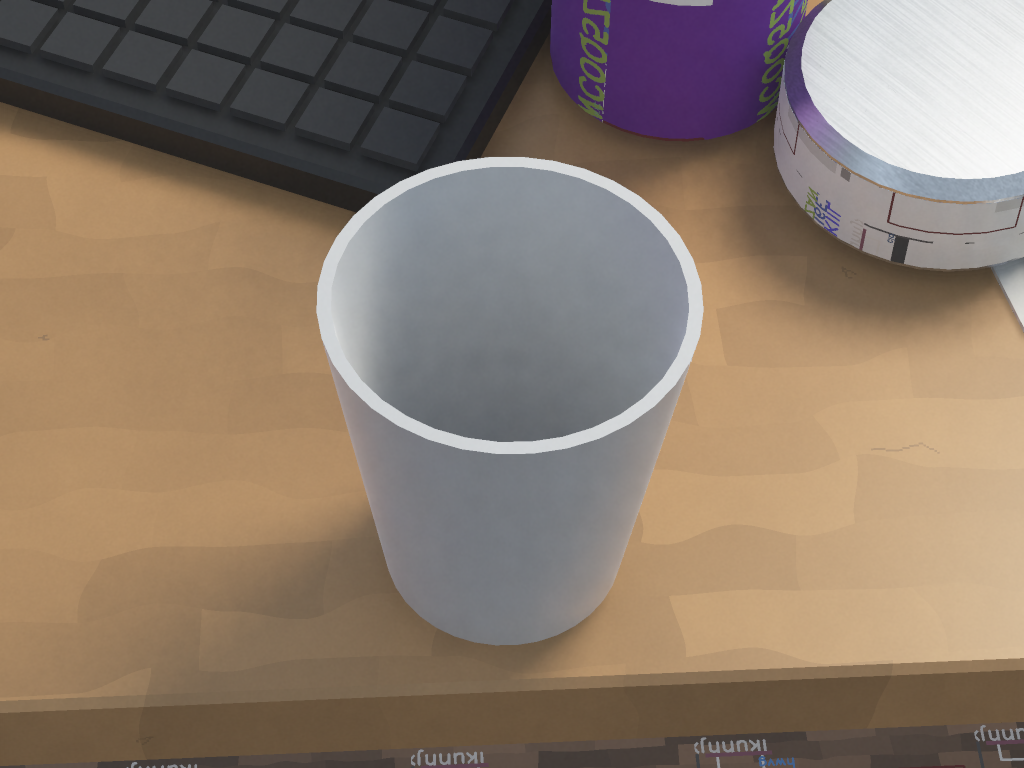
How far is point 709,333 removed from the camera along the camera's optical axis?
61.3 centimetres

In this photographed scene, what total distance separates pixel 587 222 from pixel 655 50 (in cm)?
10.8

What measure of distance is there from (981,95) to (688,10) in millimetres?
79

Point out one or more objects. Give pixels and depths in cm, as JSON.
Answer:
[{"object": "cup", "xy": [507, 355], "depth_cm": 56.2}]

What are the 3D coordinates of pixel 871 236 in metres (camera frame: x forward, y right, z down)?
(0.617, 0.093, -0.038)

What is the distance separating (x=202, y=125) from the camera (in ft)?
2.087

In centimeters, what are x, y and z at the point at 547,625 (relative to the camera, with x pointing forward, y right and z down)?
(55.0, 0.8, 5.6)

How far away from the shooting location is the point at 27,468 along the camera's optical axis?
0.583 meters

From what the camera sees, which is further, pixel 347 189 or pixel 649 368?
pixel 347 189

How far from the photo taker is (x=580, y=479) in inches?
19.30

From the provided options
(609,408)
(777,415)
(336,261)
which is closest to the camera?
(336,261)

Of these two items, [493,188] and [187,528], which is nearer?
[493,188]

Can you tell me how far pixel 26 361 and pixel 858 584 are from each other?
0.215 m

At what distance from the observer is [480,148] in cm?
64.4

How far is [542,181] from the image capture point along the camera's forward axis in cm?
52.4

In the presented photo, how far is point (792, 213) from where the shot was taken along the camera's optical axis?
2.098 feet

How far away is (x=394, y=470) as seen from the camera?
19.64 inches

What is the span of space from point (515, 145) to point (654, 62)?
0.050m
